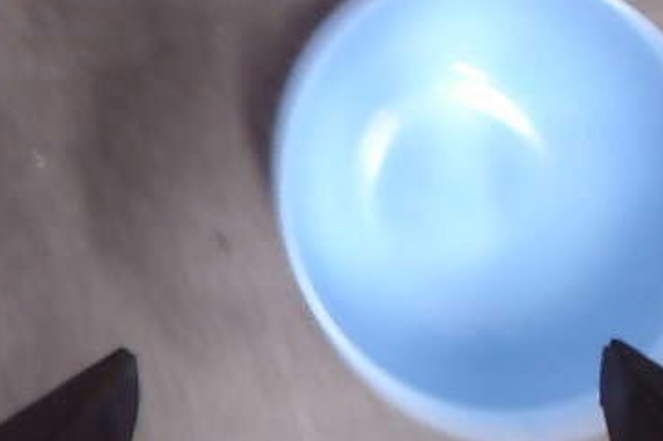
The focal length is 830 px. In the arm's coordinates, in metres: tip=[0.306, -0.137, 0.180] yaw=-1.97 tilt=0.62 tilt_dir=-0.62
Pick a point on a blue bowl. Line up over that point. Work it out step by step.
Blue bowl: pixel (508, 176)
Spot straight below the gripper: (302, 372)
Offset right in the picture ≈ 0.069 m
Offset up in the picture ≈ 0.066 m
Picture right, in the arm's axes = (cos(yaw), sin(yaw)) = (cos(-1.97), sin(-1.97)) = (-0.389, -0.921)
Picture up, in the arm's axes = (-sin(yaw), cos(yaw)) = (0.921, -0.389)
Move = offset right · picture right + offset up · picture up = 0.069 · (-0.389, -0.921) + 0.066 · (0.921, -0.389) = (0.034, -0.089) m
Goal = tip + move = (0.306, -0.137) + (0.034, -0.089) = (0.340, -0.226) m
Distance to move = √(0.034² + (-0.089)²) = 0.095 m
Lined up to begin with (within 0.02 m)? 0.095 ≥ 0.02, so no
